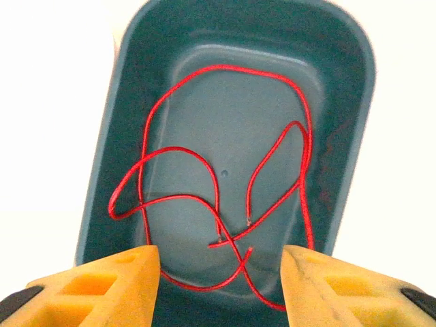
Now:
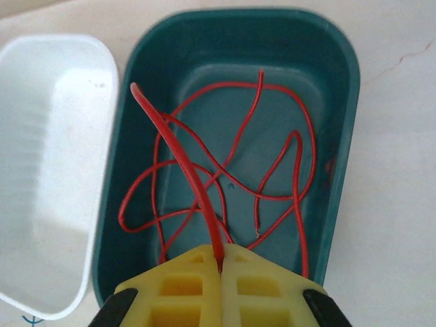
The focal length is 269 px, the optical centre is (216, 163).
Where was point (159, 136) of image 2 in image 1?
[150, 117]
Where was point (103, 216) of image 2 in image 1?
[91, 202]
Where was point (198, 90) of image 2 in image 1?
[193, 71]
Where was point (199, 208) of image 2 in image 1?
[189, 194]
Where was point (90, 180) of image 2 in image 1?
[64, 160]
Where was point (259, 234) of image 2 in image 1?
[250, 221]
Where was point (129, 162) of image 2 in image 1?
[119, 144]
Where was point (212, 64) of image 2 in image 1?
[211, 44]
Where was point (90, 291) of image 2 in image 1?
hidden
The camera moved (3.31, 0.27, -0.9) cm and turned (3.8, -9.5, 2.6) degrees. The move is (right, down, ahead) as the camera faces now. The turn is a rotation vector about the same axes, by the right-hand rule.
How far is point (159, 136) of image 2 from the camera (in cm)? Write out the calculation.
In image 1: (150, 117)
Lens distortion: small
Without the rotation = (150, 117) rotated by (-3.8, 9.5, -2.6) degrees = (195, 138)
Parallax in x = 195 - 159 = 36 px
Pixels from centre = 195 - 216 = -21 px
Depth = (focal length * move right - pixels from centre * move ahead) / parallax = (269 * 3.31 - (-21) * (-0.9)) / 36 = (890.39 - 18.9) / 36 = 871.49 / 36 = 24.2 cm
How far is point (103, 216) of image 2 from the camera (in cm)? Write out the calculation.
In image 1: (91, 202)
Lens distortion: small
Without the rotation = (91, 202) rotated by (-3.8, 9.5, -2.6) degrees = (143, 222)
Parallax in x = 143 - 103 = 40 px
Pixels from centre = 143 - 216 = -73 px
Depth = (focal length * move right - pixels from centre * move ahead) / parallax = (269 * 3.31 - (-73) * (-0.9)) / 40 = (890.39 - 65.7) / 40 = 824.69 / 40 = 20.6 cm
